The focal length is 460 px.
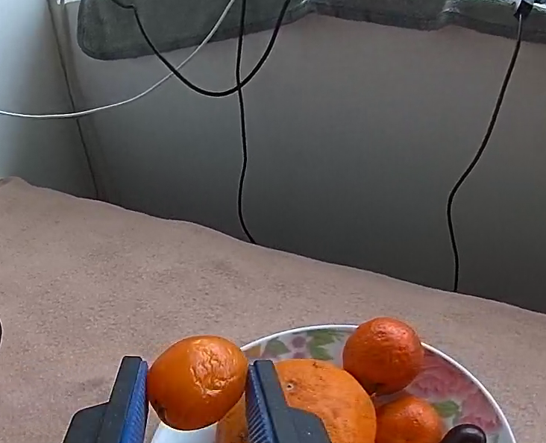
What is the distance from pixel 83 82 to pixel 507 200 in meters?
0.513

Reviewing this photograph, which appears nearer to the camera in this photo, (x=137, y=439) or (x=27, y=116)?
(x=137, y=439)

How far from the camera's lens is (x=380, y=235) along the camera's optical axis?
1.537ft

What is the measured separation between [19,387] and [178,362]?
0.207 m

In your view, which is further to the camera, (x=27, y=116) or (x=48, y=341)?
(x=27, y=116)

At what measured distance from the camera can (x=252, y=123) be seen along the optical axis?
0.464m

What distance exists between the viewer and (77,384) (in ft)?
0.830

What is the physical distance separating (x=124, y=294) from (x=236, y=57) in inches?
10.05

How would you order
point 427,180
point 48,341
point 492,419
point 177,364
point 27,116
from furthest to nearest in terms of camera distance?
1. point 27,116
2. point 427,180
3. point 48,341
4. point 492,419
5. point 177,364

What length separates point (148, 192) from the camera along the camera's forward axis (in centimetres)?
59.6

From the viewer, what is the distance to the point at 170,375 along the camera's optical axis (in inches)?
4.31

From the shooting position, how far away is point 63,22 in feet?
1.651

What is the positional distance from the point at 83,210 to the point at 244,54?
219 mm

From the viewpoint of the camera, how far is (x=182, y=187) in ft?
1.829

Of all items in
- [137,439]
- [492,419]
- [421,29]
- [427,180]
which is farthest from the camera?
[427,180]

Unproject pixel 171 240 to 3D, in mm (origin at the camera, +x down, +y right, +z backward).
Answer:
(15, -83, -372)

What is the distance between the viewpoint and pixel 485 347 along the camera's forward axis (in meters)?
0.269

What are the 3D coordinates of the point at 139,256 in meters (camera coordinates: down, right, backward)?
(0.027, -0.107, -0.356)

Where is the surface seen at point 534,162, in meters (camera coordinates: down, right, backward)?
(-0.056, 0.237, -0.364)

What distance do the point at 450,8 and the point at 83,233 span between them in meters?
0.374

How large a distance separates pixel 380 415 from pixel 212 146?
1.200ft

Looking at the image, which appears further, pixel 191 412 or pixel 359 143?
pixel 359 143

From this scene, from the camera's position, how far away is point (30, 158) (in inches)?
20.69
